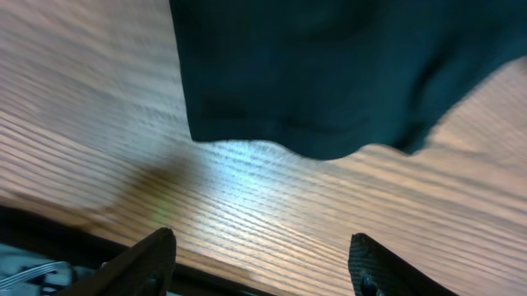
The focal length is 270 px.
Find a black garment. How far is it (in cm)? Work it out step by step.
Position in the image: (328, 76)
Edge pixels: (183, 79), (482, 79)
Apparent size = 482 - 183 = 299 px
True size ≈ 16.3 cm
Depth = focal length · true size / apparent size = 270 · 16.3 / 299 = 14.7 cm
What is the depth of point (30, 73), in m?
0.146
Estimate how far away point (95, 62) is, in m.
0.142
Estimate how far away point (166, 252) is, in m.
0.089
